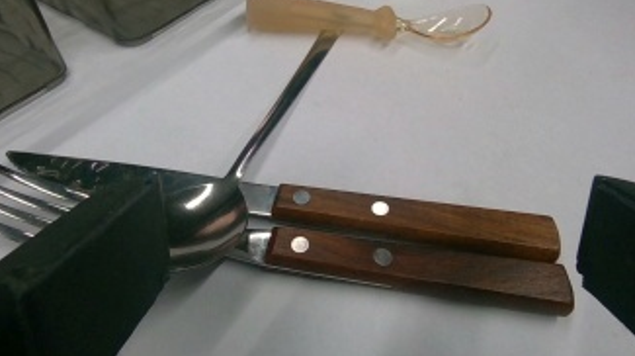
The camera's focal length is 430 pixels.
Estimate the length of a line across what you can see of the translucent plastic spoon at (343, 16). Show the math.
Physical span ≈ 13.6 cm
Edges: (246, 11), (484, 25)
Apparent span = √((484 − 246)² + (25 − 11)²) = 238 px
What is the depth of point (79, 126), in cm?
17.6
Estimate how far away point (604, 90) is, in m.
0.218
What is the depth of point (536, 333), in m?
0.134
